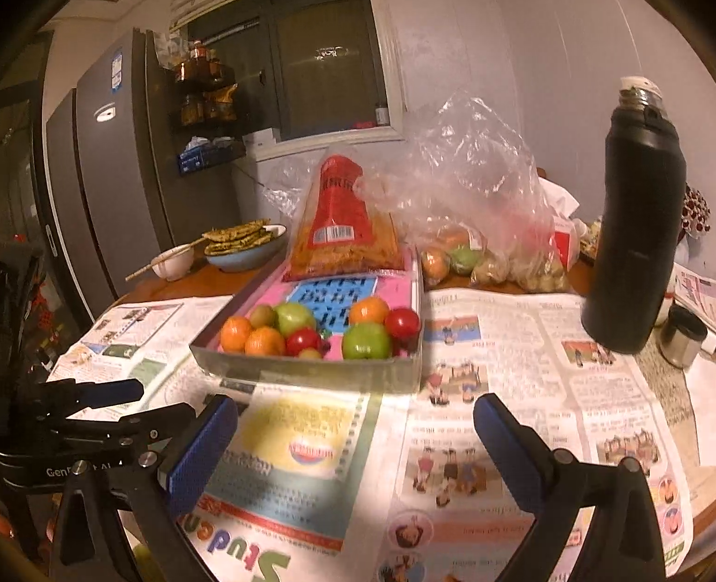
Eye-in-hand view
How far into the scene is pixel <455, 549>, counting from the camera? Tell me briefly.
The distance between the lens and pixel <455, 549> is 0.104 meters.
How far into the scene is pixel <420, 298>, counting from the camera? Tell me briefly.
The distance between the lens and pixel <420, 298> is 0.286 meters.
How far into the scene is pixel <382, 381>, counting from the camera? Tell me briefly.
The distance between the lens and pixel <382, 381> is 0.216 meters.
